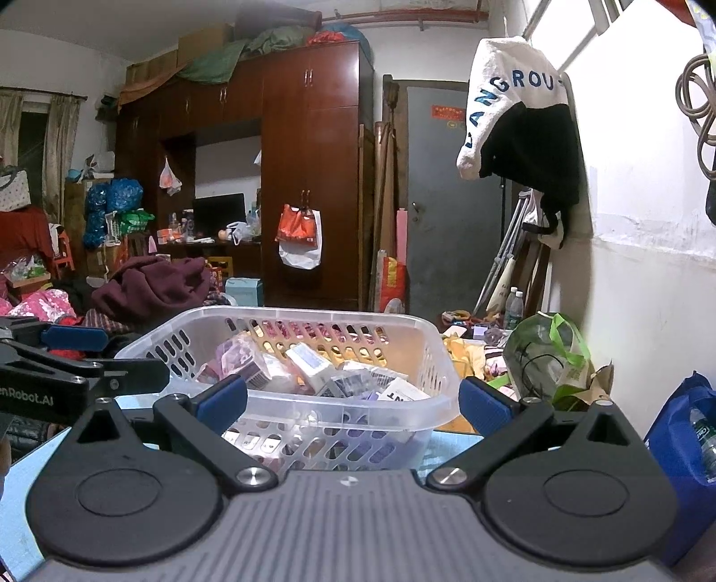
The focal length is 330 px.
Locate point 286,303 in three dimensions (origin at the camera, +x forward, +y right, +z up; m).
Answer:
(2.585, -0.544, -0.031)

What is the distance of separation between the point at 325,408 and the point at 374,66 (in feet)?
10.256

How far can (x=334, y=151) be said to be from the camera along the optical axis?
2230 mm

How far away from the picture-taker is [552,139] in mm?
955

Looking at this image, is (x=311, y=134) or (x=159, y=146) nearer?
(x=311, y=134)

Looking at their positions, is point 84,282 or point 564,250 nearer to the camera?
point 564,250

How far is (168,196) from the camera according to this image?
9.010 feet

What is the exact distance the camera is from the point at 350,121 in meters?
2.149

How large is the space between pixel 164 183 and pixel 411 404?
10.770 feet

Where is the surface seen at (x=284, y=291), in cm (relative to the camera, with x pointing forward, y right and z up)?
(256.7, -55.1, 6.0)

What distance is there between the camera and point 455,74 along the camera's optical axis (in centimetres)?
231.7

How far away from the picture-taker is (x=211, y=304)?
1.076 meters

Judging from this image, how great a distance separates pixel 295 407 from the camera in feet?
0.656

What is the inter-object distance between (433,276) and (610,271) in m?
1.815

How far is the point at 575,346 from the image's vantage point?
61.6 cm

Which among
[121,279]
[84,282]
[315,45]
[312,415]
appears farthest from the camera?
[315,45]

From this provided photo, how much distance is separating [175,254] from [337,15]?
8.760ft

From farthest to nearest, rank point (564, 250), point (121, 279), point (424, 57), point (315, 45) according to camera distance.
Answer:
point (424, 57) → point (315, 45) → point (564, 250) → point (121, 279)

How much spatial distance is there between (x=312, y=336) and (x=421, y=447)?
0.633ft

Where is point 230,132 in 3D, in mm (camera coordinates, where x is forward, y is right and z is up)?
(2612, -1134, 1511)

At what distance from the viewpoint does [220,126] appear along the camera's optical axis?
7.898ft

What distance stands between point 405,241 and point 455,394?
8.172ft

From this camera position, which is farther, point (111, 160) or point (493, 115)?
point (111, 160)
